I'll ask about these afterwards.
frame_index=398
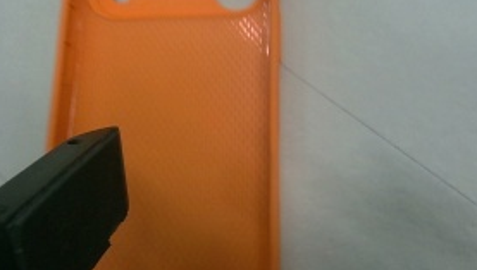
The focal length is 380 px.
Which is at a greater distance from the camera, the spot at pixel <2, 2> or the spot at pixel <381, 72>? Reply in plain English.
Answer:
I'd go with the spot at pixel <2, 2>.
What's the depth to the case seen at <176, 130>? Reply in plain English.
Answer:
Its depth is about 13.4 centimetres.
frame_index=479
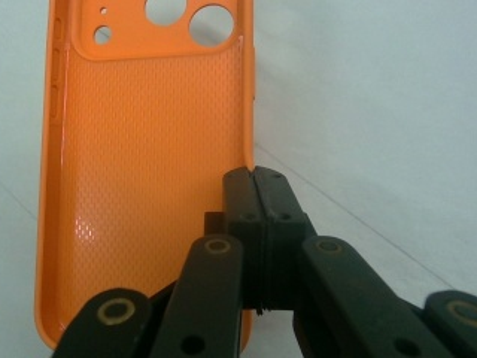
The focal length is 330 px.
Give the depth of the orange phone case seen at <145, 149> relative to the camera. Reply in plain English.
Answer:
Around 12.5 centimetres.
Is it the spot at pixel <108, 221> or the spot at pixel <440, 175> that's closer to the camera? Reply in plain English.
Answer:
The spot at pixel <108, 221> sits closer.
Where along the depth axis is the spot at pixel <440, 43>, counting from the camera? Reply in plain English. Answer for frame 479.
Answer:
Somewhere near 15.7 centimetres.
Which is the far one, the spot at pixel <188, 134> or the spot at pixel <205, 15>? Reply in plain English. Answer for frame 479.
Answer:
I'd go with the spot at pixel <205, 15>.
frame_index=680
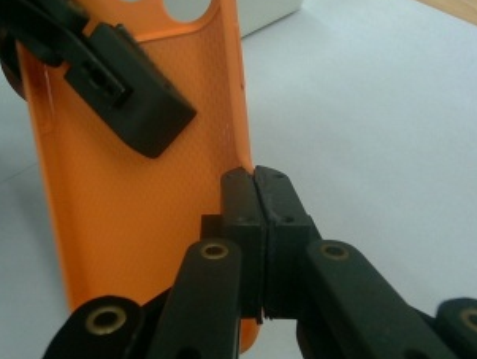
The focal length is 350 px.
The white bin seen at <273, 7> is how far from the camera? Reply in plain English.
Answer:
The depth is 34.6 centimetres.
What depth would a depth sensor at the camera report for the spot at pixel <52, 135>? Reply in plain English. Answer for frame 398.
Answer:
It's about 13.5 centimetres away.
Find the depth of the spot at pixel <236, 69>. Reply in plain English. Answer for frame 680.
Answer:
Its depth is about 10.2 centimetres.
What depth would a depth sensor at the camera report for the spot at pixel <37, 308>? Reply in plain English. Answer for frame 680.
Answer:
About 20.7 centimetres from the camera.
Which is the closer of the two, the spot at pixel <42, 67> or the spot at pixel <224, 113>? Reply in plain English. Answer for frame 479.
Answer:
The spot at pixel <224, 113>, I think.
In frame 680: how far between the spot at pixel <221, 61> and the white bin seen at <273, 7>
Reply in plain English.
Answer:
Close to 26.9 centimetres.
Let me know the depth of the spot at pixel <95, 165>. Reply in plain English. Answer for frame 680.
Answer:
About 14.6 centimetres.
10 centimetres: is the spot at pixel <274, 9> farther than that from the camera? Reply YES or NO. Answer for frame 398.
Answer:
YES
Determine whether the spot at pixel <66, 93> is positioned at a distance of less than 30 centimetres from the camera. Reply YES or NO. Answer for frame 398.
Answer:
YES
